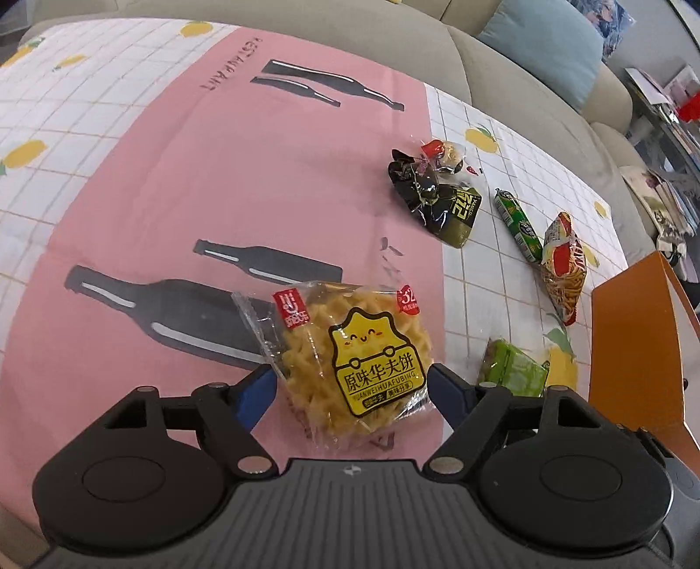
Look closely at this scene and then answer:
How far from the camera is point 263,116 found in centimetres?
26.3

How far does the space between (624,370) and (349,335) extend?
0.295 m

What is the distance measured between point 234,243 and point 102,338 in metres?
0.105

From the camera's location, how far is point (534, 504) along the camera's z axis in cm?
4.3

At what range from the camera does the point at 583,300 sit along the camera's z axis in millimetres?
330

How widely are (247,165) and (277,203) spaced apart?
45mm

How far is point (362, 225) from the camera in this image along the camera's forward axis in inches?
9.71

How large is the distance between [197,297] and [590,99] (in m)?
1.492

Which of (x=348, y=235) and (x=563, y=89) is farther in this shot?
(x=563, y=89)

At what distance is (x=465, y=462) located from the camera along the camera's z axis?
2.37 inches

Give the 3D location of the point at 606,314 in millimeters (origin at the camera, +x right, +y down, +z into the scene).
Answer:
(305, 25, 302)

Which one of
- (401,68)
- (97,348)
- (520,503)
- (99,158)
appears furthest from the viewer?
(401,68)

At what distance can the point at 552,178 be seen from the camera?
0.445m

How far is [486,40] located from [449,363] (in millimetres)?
1057

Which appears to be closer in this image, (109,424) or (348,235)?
(109,424)

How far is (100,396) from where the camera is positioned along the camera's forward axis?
13.4cm

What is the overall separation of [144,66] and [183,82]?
2.90 inches

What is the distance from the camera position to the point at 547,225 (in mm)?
359

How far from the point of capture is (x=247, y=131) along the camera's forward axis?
24.8cm

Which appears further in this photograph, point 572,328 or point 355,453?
point 572,328

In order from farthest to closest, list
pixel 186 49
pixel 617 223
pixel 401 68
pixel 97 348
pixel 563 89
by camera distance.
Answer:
pixel 563 89 > pixel 617 223 > pixel 401 68 > pixel 186 49 > pixel 97 348

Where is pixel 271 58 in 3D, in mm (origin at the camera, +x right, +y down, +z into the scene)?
(-98, -288, 315)

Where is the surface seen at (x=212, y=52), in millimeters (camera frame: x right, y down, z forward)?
(-169, -292, 288)
